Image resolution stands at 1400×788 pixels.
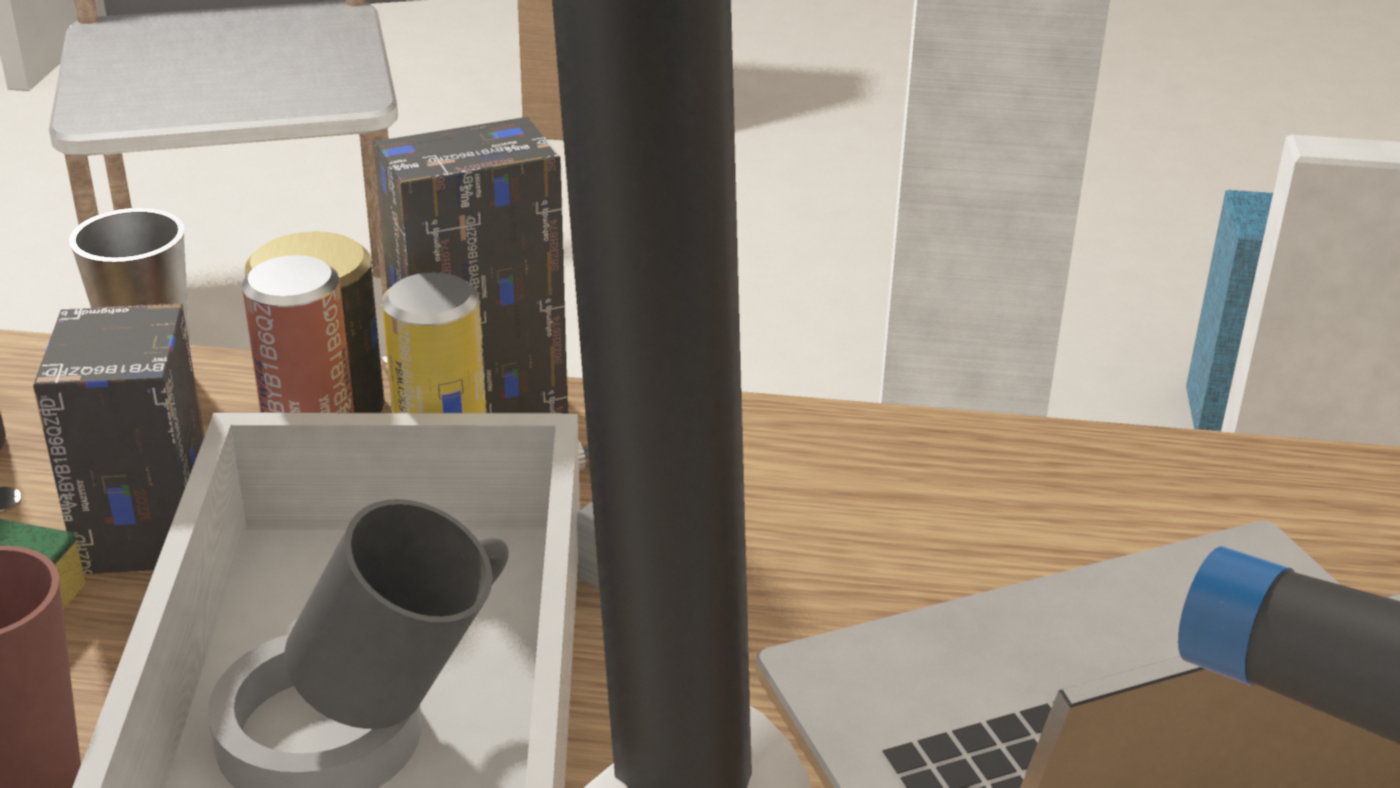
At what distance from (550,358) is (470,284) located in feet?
0.342

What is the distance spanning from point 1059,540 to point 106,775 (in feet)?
1.750

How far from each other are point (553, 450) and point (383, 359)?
0.219 meters

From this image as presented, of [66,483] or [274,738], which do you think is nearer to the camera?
[274,738]

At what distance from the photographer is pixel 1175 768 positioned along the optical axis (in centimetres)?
66.4

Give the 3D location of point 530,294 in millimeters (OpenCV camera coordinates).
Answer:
(-100, -59, 1036)

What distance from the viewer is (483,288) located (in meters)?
1.021

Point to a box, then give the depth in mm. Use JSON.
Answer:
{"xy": [488, 241], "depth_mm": 1006}

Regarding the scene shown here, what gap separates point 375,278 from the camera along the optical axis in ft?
9.315

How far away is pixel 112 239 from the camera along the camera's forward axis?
109.8 centimetres

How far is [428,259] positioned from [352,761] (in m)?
0.307

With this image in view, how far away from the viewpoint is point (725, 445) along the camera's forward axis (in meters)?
0.527

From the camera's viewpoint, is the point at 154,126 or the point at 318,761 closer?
the point at 318,761

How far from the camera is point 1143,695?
61.2cm

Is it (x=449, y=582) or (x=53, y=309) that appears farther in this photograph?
(x=53, y=309)

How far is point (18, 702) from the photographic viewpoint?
77.8 centimetres

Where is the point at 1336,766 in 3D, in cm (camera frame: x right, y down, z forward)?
(26.2, 15.3, 72.1)

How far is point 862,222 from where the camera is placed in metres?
3.030
